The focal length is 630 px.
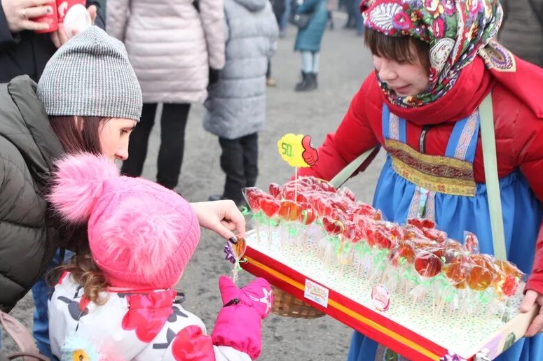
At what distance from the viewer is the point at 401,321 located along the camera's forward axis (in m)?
1.68

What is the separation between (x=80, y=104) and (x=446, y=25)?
96cm

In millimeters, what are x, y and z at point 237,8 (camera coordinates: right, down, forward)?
(-261, -1272, 4731)

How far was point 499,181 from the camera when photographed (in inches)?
75.5

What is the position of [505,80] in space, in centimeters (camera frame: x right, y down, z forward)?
(64, -27, 181)

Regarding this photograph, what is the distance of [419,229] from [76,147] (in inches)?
39.1

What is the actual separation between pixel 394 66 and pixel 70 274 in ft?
3.41

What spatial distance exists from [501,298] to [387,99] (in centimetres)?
65

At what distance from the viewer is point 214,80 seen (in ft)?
14.5

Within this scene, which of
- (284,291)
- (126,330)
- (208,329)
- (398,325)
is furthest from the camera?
(208,329)

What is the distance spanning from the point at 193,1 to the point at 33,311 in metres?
2.16

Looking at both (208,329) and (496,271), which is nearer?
(496,271)

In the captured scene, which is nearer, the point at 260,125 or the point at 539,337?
the point at 539,337

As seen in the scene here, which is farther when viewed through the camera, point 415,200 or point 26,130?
point 415,200

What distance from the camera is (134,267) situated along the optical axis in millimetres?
1333

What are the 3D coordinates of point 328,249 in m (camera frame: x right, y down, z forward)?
(0.17, 0.21, 1.95)

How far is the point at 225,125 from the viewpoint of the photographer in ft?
14.5

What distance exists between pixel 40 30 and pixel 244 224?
99 centimetres

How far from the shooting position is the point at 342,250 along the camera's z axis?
6.28 feet

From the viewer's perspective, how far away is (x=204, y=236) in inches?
170

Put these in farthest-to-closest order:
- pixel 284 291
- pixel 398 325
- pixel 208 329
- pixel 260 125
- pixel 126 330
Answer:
1. pixel 260 125
2. pixel 208 329
3. pixel 284 291
4. pixel 398 325
5. pixel 126 330

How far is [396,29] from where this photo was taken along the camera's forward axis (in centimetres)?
173

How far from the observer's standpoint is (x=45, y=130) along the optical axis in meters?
1.50
